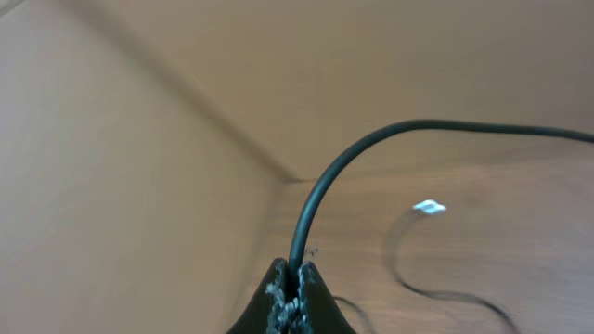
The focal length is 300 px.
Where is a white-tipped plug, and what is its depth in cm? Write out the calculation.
Pixel: (430, 207)
Edges: (413, 207), (445, 207)
Apparent size = 445 - 413 = 32 px
True size ≈ 5.5 cm
Depth = focal length × true size / apparent size = 300 × 5.5 / 32 = 51.6 cm
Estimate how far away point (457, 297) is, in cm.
42.4
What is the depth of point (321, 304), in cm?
6.4
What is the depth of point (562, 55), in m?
0.325
